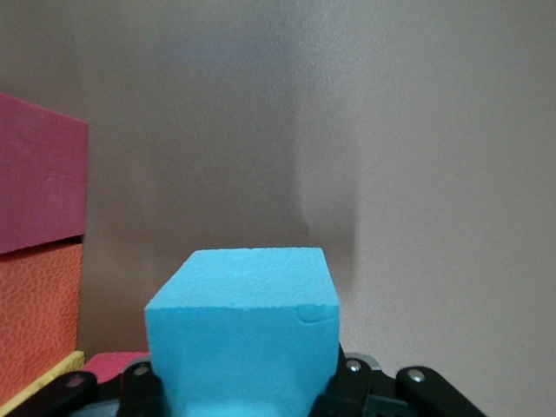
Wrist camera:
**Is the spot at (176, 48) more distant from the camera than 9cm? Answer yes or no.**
yes

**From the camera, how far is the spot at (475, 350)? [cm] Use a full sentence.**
The spot at (475, 350) has a depth from the camera of 18.2cm.

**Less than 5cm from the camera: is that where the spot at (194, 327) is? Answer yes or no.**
no

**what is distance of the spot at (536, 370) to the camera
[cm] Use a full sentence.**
From the look of it, the spot at (536, 370) is 18.2cm from the camera.

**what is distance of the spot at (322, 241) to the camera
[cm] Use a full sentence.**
From where the picture was taken, the spot at (322, 241) is about 18.0cm away.

